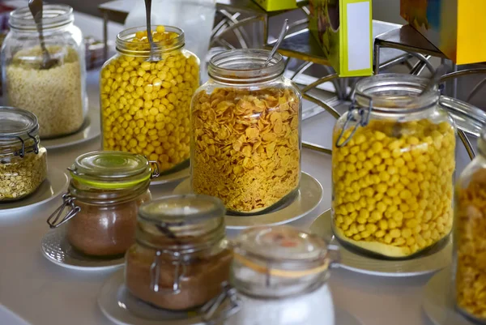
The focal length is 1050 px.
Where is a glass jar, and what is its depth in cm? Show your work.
Pixel: (394, 168)
Opposite edges: (389, 256), (397, 74)
Apparent size = √((397 − 389)² + (256 − 74)²) = 182 px
Actual size ≈ 21.9 cm
Depth = focal length × actual size / apparent size = 1050 × 21.9 / 182 = 126.3 cm
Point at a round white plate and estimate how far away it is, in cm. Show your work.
Pixel: (279, 215)
Opposite edges: (176, 194), (321, 198)
Apparent size = √((321 − 176)² + (198 − 194)²) = 145 px
Actual size ≈ 19.8 cm
Depth = focal length × actual size / apparent size = 1050 × 19.8 / 145 = 143.4 cm
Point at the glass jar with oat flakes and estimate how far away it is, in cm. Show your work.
Pixel: (246, 132)
Opposite edges: (245, 49), (248, 213)
Apparent size = √((248 − 245)² + (213 − 49)²) = 164 px
Actual size ≈ 21.6 cm
Depth = focal length × actual size / apparent size = 1050 × 21.6 / 164 = 138.3 cm
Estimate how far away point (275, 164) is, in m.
1.394
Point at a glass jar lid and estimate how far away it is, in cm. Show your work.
Pixel: (282, 251)
Opposite edges: (234, 245), (328, 257)
Apparent size = √((328 − 234)² + (257 − 245)²) = 95 px
Actual size ≈ 10.0 cm
Depth = focal length × actual size / apparent size = 1050 × 10.0 / 95 = 110.5 cm
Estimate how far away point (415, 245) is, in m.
1.283
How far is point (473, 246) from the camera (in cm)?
115.9
